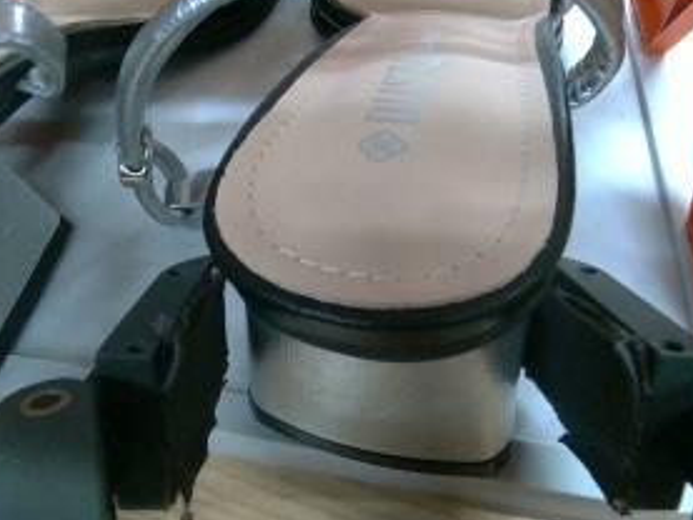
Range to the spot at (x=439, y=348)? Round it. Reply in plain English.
Roughly 7cm.
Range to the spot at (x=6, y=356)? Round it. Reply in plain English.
Roughly 12cm.
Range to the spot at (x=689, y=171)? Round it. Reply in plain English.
Roughly 15cm.
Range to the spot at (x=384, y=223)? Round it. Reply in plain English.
Roughly 7cm.
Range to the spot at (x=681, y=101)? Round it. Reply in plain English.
Roughly 16cm.
